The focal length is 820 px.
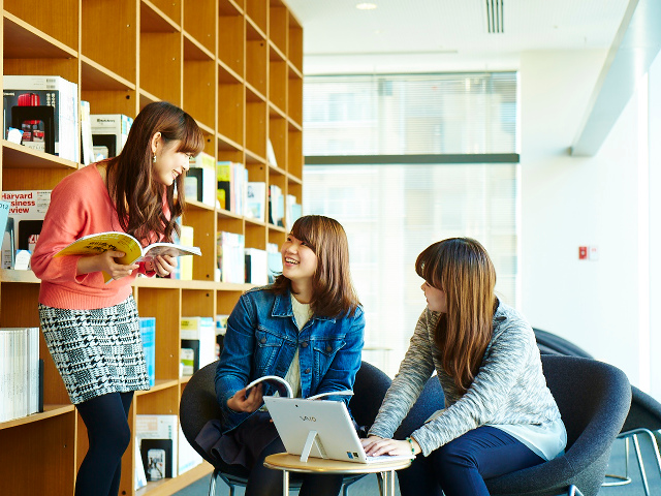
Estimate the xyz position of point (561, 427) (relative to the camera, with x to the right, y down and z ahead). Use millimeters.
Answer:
(715, 555, 2533)

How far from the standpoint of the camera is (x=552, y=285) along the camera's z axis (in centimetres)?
765

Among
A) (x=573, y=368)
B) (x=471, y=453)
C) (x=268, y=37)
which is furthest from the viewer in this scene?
(x=268, y=37)

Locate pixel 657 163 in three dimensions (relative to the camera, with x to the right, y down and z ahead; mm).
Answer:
(2707, -697, 6770)

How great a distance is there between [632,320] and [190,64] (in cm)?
483

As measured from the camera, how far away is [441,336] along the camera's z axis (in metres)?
2.55

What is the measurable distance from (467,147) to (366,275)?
1677 mm

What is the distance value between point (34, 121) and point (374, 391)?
5.05ft

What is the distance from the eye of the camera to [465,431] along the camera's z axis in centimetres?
227

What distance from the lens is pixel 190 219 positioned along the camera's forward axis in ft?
15.3

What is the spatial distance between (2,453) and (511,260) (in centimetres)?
600

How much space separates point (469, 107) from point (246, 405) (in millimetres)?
6460

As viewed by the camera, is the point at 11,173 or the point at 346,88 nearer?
the point at 11,173

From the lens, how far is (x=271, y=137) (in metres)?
6.34

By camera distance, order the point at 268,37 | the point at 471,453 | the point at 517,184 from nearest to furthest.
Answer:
the point at 471,453, the point at 268,37, the point at 517,184

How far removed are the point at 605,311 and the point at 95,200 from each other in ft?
20.0

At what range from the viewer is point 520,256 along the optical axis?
7.91 m

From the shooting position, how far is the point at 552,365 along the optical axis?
2875mm

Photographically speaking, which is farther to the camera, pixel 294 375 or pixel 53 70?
pixel 53 70

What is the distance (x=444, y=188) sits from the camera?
8375 millimetres

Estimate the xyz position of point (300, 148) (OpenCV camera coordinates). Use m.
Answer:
(-0.25, -0.82, 6.76)

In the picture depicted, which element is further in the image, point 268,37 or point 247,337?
point 268,37

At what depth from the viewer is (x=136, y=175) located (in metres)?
2.48
